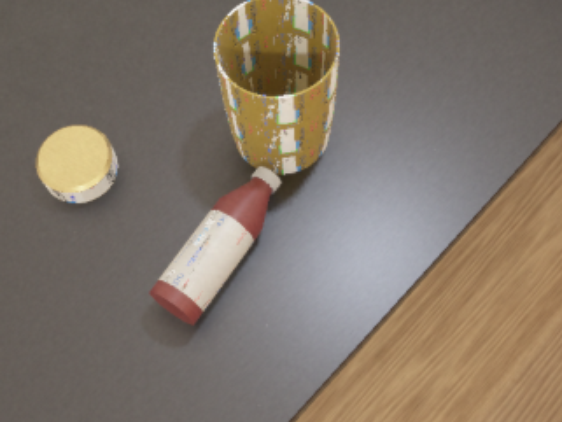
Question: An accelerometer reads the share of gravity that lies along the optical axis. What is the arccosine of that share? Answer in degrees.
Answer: 25°

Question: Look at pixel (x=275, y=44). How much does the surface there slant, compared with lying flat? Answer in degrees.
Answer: 89°

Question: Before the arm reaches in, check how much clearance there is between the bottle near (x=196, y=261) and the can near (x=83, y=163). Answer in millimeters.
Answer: 123 mm

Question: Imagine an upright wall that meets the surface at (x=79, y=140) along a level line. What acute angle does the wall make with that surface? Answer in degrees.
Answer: 90°

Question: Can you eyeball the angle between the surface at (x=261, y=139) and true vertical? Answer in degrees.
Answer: 2°

